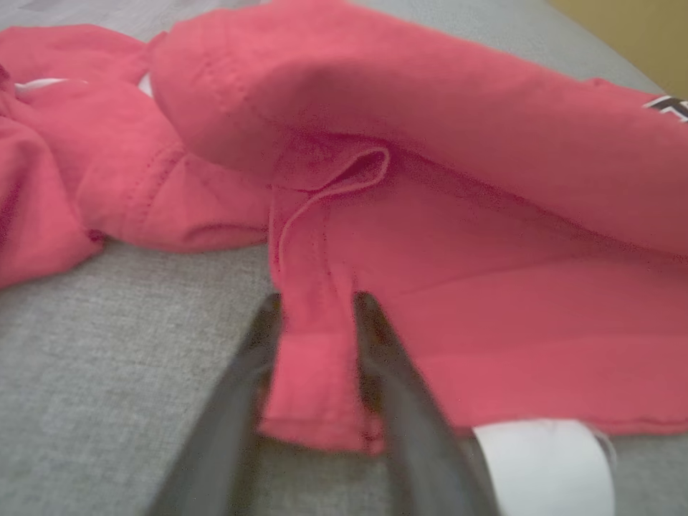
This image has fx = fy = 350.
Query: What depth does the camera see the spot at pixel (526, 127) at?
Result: 9 cm
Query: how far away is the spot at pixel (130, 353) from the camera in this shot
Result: 8 cm
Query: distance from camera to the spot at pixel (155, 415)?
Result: 7 cm
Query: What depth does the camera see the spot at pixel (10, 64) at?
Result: 14 cm
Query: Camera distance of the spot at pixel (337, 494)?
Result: 7 cm
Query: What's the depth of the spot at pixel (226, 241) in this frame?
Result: 10 cm
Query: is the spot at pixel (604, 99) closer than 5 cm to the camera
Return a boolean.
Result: False
